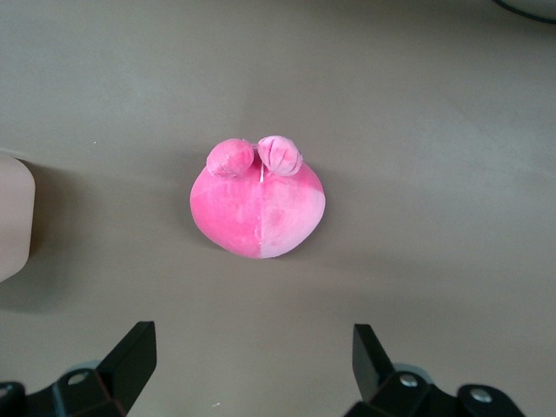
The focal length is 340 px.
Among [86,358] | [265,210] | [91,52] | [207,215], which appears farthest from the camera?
[86,358]

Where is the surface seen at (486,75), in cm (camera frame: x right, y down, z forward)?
(33.2, -21.6, 53.5)

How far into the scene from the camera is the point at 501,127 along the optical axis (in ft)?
1.79

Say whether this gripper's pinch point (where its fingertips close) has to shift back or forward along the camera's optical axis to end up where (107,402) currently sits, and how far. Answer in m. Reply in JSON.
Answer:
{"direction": "back", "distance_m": 0.075}

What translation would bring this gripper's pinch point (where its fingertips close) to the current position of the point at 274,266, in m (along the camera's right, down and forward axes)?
(0.000, 0.035, 0.403)

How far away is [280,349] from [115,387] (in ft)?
1.67

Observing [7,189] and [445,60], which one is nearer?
[7,189]

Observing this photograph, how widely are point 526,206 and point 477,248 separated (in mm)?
108

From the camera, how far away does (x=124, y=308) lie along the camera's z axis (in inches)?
22.40

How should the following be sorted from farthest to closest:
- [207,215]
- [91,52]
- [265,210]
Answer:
[91,52] → [207,215] → [265,210]

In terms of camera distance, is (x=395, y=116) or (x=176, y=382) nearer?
(x=395, y=116)

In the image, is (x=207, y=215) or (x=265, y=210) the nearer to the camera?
(x=265, y=210)

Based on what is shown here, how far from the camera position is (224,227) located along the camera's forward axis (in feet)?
1.44

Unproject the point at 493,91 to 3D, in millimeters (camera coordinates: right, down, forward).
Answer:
(344, -191, 538)

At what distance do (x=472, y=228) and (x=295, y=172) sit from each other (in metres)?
0.36

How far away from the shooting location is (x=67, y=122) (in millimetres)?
526

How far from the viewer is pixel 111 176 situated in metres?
0.54

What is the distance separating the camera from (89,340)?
1.887 feet

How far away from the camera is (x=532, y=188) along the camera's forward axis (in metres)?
0.56

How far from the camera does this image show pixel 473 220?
0.57 meters

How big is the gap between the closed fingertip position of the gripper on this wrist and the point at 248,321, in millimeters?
437

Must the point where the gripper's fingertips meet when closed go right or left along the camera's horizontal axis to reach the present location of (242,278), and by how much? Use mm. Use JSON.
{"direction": "left", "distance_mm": 52}

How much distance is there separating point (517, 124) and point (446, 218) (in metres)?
0.19

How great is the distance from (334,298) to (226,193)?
0.28m

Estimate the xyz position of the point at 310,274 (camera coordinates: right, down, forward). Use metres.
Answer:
(0.051, 0.110, 0.570)

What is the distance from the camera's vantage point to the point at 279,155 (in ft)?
1.24

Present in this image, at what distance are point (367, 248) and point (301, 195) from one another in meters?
0.20
